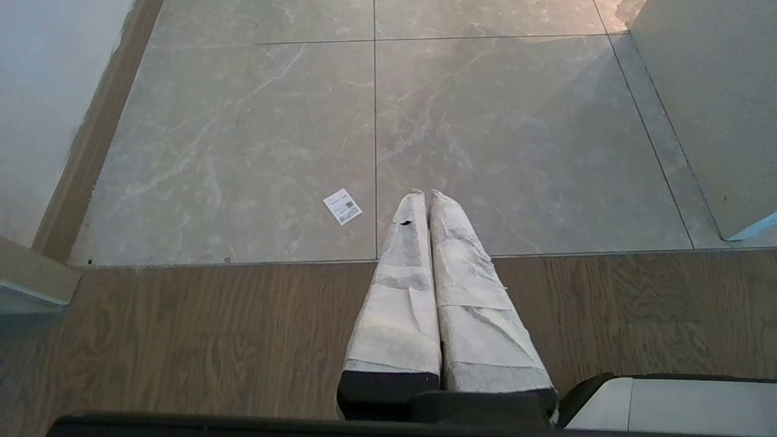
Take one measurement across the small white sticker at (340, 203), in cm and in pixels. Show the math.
Physical span ≈ 7.1 cm
Opposite edges: (333, 193), (352, 219)
Span in pixels = √((352 − 333)² + (219 − 193)²) = 32 px
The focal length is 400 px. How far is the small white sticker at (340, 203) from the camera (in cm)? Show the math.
Depth = focal length × physical span ÷ span in pixels = 400 × 7.1 ÷ 32 = 88.8 cm
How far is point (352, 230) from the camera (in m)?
0.800
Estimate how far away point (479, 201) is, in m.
0.827
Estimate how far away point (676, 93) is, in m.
0.889
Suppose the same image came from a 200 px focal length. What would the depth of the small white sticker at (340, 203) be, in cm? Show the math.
Depth = focal length × physical span ÷ span in pixels = 200 × 7.1 ÷ 32 = 44.4 cm
